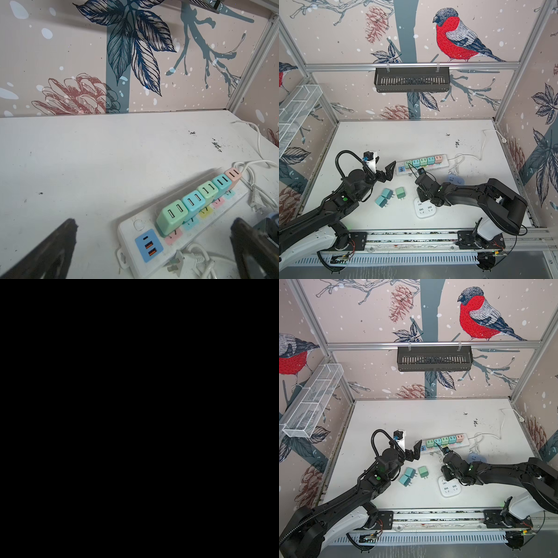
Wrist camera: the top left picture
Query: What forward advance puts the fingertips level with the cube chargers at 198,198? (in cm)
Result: 13.4 cm ahead.
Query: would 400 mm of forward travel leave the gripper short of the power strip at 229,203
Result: nope
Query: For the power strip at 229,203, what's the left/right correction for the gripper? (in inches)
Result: My estimate is 6.6 in right.
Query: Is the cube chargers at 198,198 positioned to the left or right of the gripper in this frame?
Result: Hmm, right.
